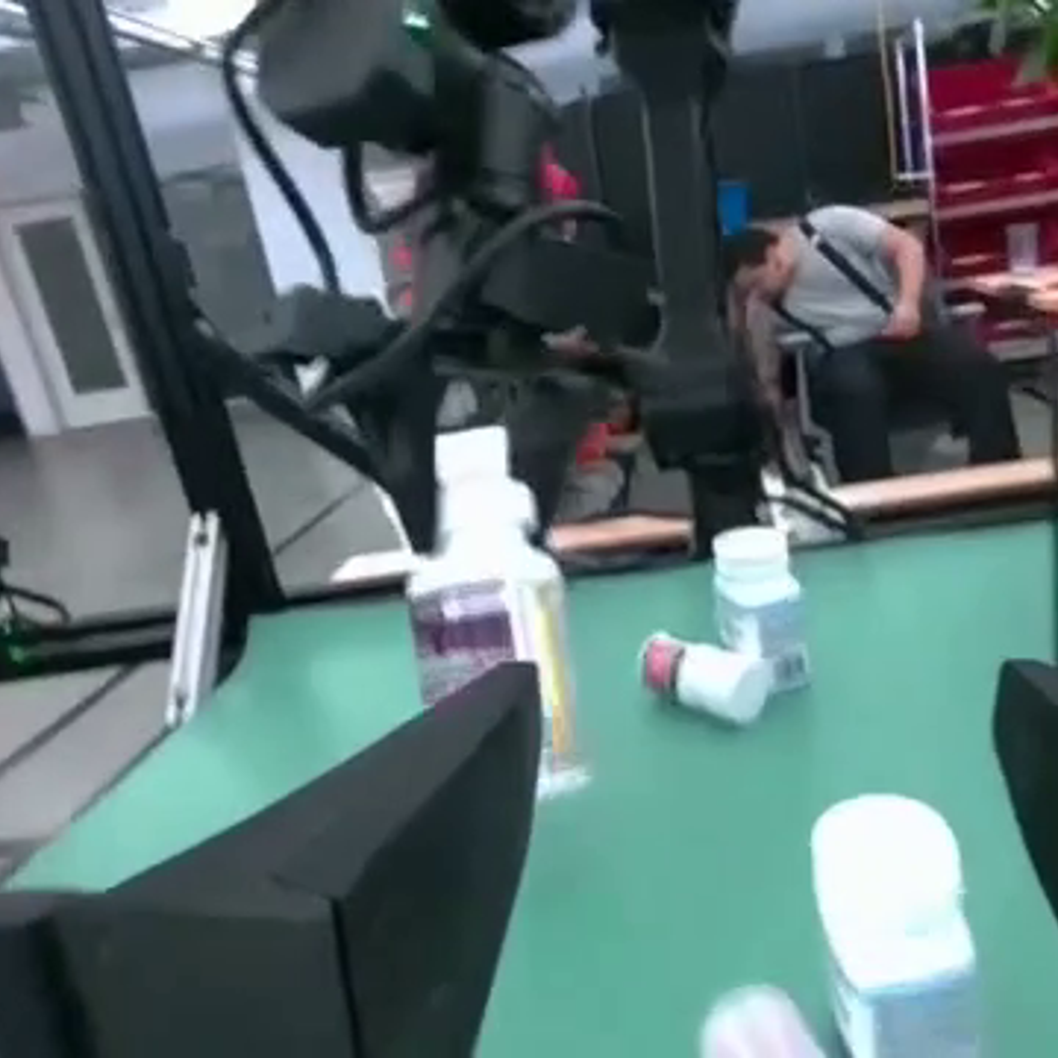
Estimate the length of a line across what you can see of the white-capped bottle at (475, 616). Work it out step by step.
Actual span ≈ 5.7 cm
Opposite edges: (414, 626), (562, 604)
Apparent span = sqrt((562 - 414)^2 + (626 - 604)^2) = 150 px
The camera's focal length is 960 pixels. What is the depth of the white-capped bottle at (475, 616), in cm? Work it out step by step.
Distance from the camera = focal length * actual span / apparent span = 960 * 5.7 / 150 = 36.5 cm
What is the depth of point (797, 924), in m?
0.353
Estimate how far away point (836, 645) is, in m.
0.556
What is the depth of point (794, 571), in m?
0.667
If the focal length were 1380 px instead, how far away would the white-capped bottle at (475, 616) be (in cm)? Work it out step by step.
Distance from the camera = focal length * actual span / apparent span = 1380 * 5.7 / 150 = 52.4 cm
